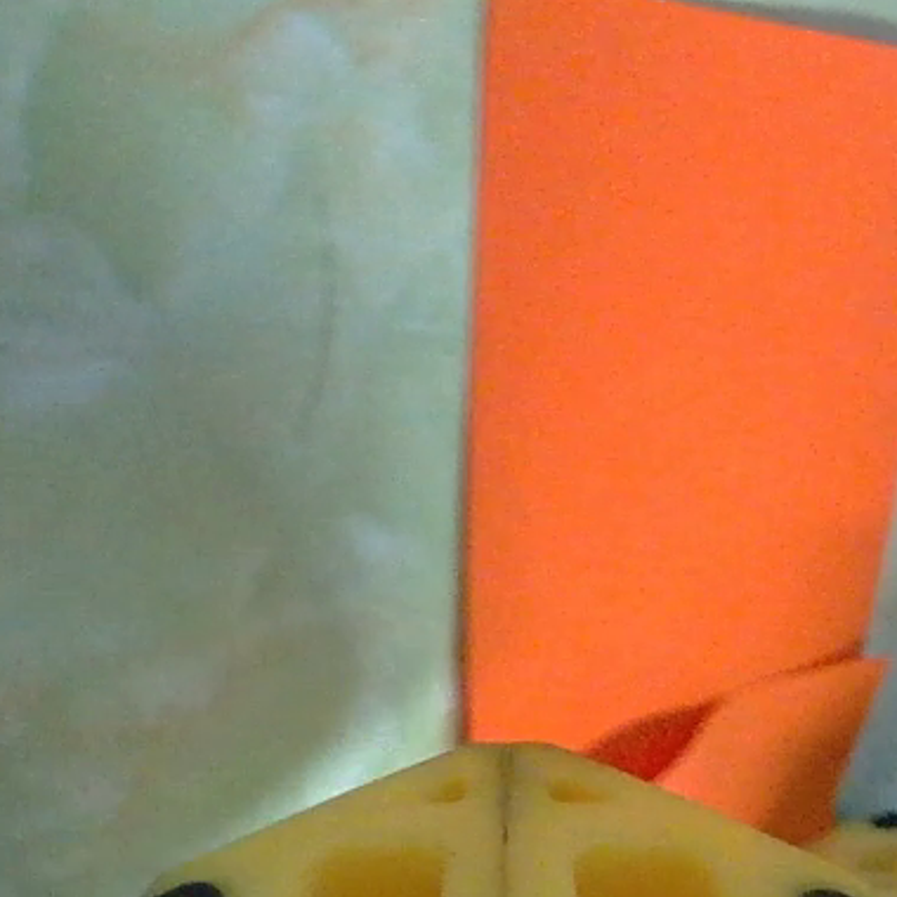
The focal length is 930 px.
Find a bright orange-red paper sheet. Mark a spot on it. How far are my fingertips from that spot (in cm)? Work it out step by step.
Where the fingertips would meet: at (506, 735), depth ~ 9.5 cm
Bright orange-red paper sheet: at (718, 208), depth ~ 12.0 cm
Forward = object depth - fingertip depth = 12.0 - 9.5 = 2.5 cm
Right of the fingertips ~ 2.8 cm
Down from the fingertips ~ -6.0 cm
Distance = sqrt(forward**2 + right**2 + down**2) = sqrt(2.5**2 + 2.8**2 + (-6.0)**2) = 7.1 cm
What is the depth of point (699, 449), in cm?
13.0
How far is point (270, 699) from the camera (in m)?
0.092
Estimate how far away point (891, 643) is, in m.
0.193
